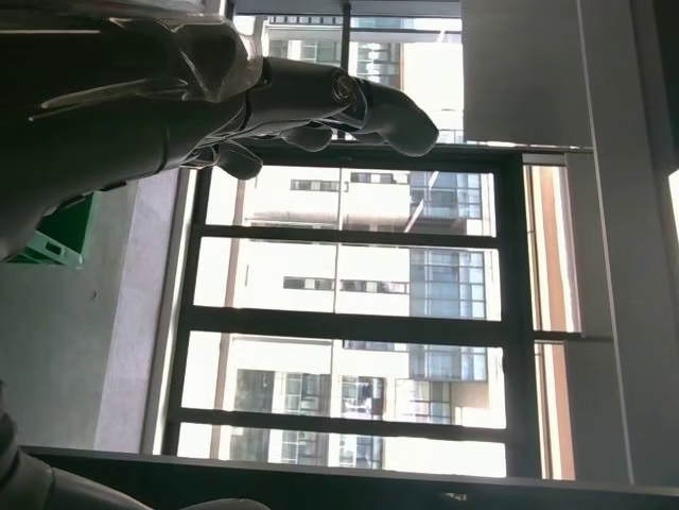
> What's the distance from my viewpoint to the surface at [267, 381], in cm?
That's 291.2 cm.
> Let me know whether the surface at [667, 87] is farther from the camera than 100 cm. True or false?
True
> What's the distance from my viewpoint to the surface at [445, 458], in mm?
About 2716 mm from the camera.
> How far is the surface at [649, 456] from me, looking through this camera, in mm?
Around 2229 mm.
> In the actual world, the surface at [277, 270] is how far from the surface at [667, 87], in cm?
It comes to 253.6 cm.
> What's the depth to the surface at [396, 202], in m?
The surface at [396, 202] sits about 3.143 m away.
